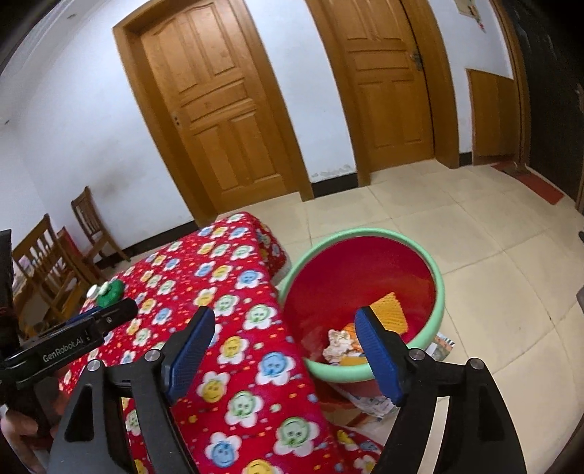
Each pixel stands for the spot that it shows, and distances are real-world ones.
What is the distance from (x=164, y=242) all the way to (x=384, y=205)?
1.853 m

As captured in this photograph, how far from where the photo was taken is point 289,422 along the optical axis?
0.149 metres

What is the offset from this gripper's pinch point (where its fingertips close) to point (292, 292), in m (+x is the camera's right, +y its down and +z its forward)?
(0.007, 0.033, 0.227)

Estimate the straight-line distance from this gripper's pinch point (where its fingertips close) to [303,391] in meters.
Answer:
0.103

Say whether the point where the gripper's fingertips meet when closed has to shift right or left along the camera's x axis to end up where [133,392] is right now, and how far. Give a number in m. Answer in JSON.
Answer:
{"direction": "left", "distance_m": 0.051}

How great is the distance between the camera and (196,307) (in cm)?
30.1

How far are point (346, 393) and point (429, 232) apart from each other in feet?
3.230

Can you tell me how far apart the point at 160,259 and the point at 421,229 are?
1.184 m

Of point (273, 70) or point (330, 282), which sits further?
point (273, 70)

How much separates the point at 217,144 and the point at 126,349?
5.433 ft

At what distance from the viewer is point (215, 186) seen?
1.789m

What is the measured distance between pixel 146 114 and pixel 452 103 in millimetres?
2291

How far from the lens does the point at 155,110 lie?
1.215 m

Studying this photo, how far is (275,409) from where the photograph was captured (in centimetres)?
16.2

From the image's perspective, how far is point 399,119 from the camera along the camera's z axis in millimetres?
1449

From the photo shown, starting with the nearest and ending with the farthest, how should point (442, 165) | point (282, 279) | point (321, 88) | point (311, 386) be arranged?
point (311, 386), point (282, 279), point (321, 88), point (442, 165)

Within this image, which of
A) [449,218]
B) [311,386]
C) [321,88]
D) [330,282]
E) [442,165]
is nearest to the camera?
[311,386]

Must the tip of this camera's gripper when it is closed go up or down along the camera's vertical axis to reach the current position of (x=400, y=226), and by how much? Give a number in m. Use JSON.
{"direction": "up", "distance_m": 0.159}

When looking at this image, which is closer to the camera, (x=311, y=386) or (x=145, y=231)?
(x=311, y=386)

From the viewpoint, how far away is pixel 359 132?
4.408 feet

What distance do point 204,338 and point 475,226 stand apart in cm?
137.8

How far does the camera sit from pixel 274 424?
0.151 m

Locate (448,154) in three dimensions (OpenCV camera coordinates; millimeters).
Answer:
(1379, -804, 1426)

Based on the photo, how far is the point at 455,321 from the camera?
63.0 centimetres

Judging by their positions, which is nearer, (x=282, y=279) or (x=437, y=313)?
(x=437, y=313)

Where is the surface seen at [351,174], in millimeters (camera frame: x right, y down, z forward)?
(474, -543, 1539)

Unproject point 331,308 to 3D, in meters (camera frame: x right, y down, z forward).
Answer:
(0.089, 0.118, 0.431)
